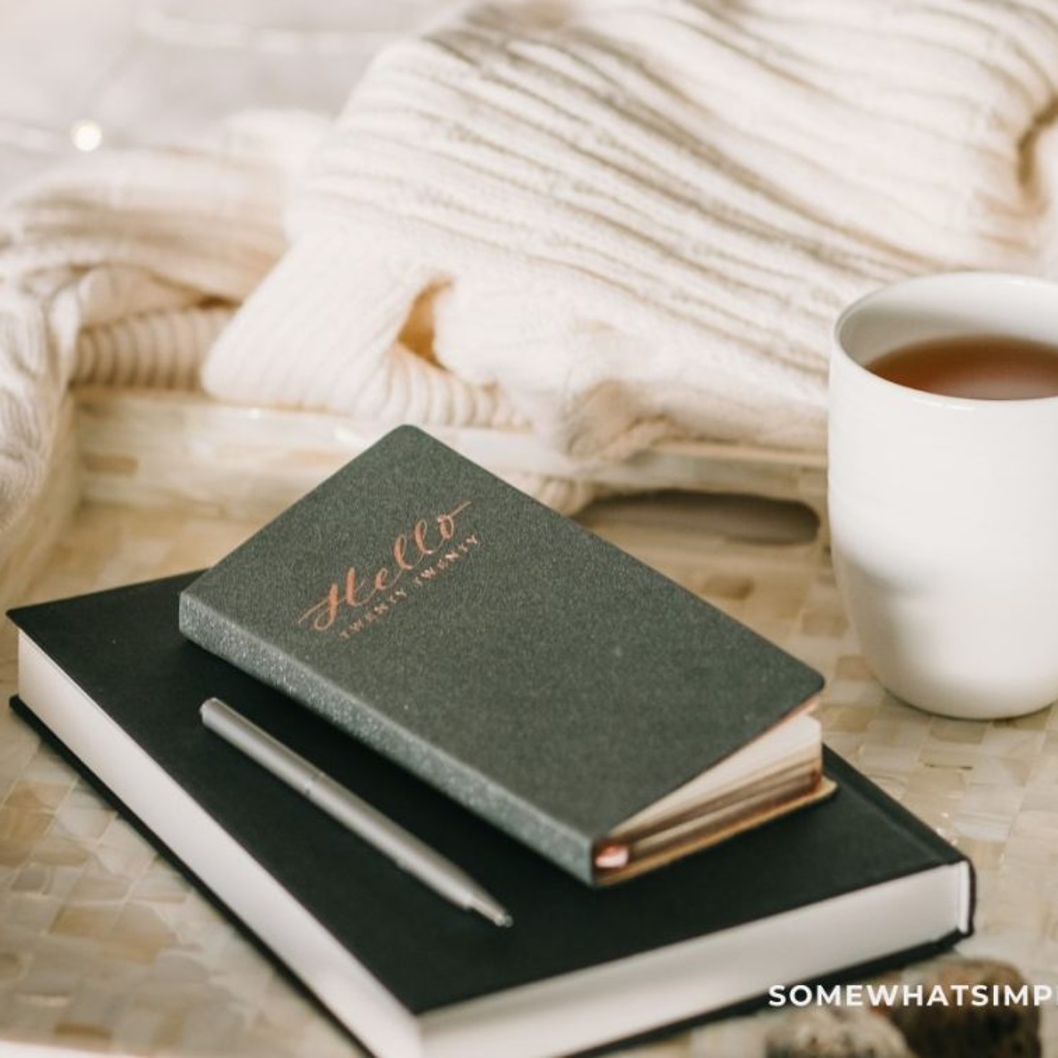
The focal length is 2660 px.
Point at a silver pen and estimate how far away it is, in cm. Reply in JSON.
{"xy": [353, 812], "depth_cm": 69.0}
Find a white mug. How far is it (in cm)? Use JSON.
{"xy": [999, 497], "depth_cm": 72.9}
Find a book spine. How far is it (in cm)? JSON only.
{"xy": [386, 736], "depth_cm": 70.0}
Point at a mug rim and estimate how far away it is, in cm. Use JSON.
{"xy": [1009, 283], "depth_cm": 78.1}
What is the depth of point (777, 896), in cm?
67.0
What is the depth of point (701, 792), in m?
0.675
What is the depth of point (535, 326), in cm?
87.5
